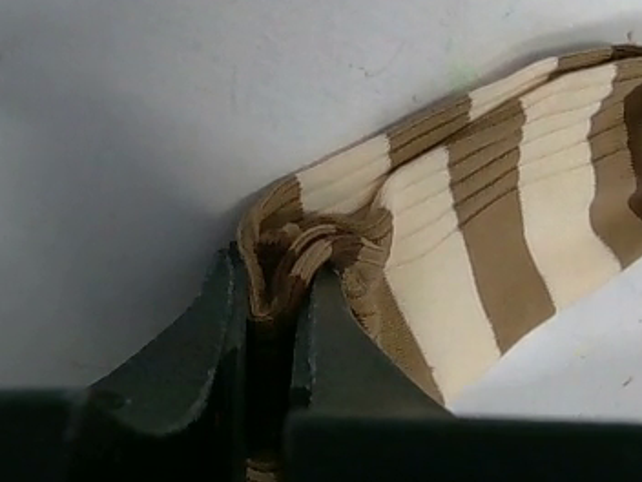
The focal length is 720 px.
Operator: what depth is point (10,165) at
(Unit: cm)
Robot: 12.2
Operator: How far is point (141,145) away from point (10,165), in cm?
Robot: 2.3
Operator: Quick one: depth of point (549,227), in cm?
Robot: 20.0
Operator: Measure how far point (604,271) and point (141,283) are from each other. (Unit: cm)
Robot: 14.1
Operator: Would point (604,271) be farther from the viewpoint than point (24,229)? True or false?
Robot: true
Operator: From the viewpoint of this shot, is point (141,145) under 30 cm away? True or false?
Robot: true
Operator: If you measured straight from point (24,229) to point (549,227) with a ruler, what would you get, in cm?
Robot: 13.8
